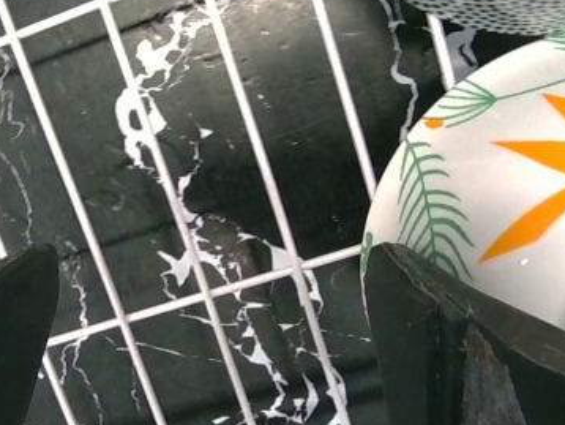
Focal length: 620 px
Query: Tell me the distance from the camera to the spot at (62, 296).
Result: ~22.4cm
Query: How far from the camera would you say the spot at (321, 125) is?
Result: ~20.6cm
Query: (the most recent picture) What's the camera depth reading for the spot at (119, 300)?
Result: ~22.4cm
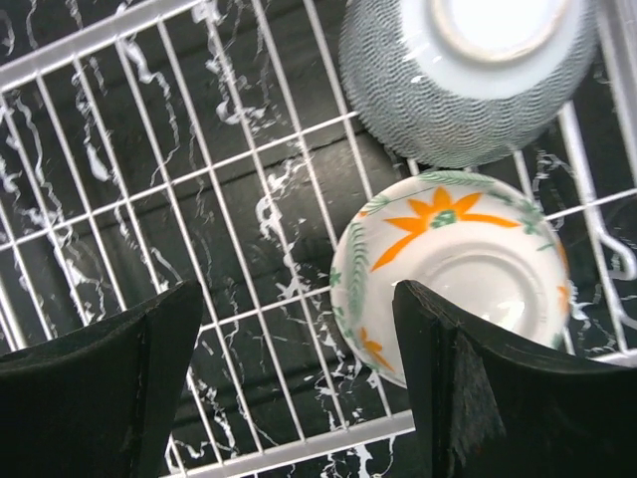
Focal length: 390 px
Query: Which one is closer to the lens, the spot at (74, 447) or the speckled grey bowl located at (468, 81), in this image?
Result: the spot at (74, 447)
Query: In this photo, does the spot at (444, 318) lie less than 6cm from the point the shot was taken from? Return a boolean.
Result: false
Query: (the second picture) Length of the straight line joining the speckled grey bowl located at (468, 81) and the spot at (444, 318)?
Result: ~10.0cm
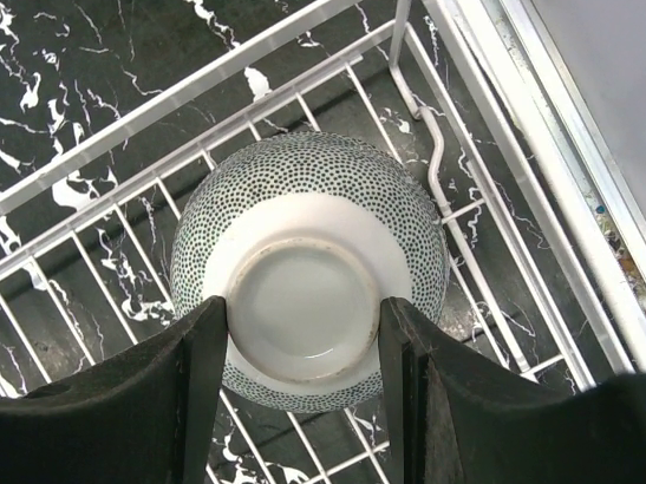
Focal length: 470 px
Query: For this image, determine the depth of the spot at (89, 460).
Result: ~5.9cm
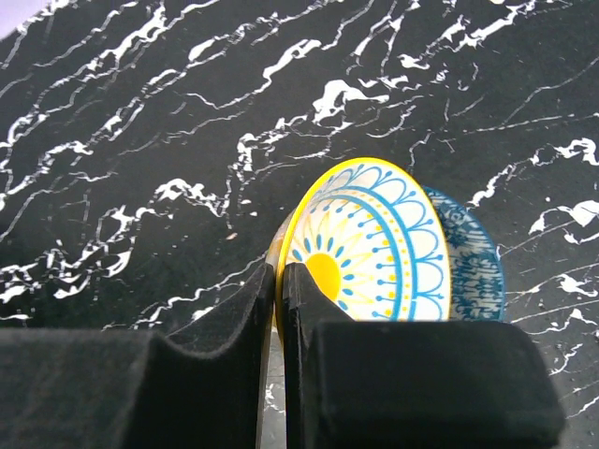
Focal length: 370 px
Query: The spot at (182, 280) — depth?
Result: ~28.6cm
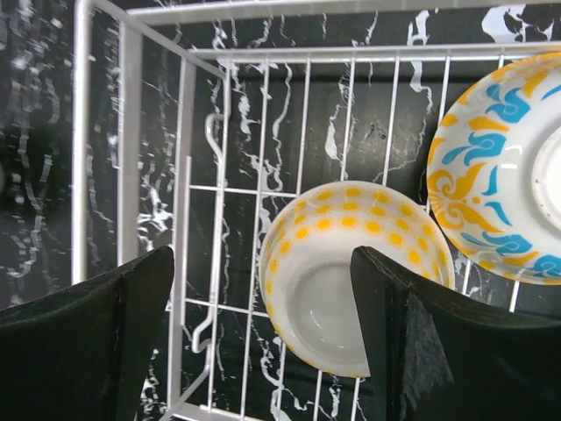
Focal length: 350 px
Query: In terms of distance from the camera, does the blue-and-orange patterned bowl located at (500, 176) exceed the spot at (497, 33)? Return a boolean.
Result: false
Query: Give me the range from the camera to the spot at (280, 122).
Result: ~26.4cm
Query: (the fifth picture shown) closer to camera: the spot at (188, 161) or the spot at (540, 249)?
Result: the spot at (540, 249)
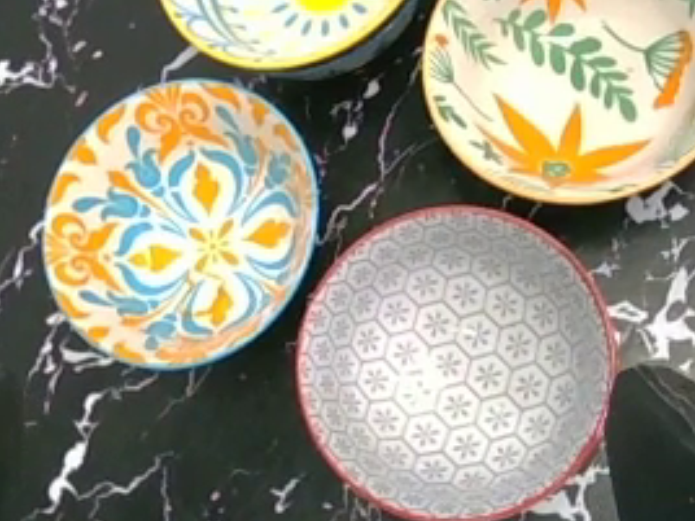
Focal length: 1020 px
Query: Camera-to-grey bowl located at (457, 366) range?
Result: ~40.6cm
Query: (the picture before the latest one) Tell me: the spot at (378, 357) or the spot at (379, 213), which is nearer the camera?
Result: the spot at (378, 357)
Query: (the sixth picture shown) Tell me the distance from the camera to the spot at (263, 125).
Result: ~42.5cm
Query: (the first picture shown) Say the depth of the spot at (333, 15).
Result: ~19.6cm
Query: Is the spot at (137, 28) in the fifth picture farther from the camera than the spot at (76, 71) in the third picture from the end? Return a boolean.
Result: false
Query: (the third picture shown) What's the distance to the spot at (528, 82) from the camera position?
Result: ~26.9cm
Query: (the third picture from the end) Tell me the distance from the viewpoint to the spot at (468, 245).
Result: ~21.3cm
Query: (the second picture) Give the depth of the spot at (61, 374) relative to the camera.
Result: ~6.4cm
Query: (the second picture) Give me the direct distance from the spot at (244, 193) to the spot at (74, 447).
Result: ~20.4cm
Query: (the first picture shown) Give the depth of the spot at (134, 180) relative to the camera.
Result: ~21.2cm
